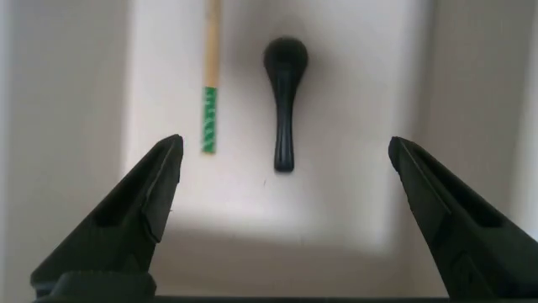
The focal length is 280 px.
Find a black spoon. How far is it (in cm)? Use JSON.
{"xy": [284, 100], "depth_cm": 29.5}
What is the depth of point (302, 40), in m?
0.296
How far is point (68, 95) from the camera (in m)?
0.239
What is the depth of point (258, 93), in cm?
31.1
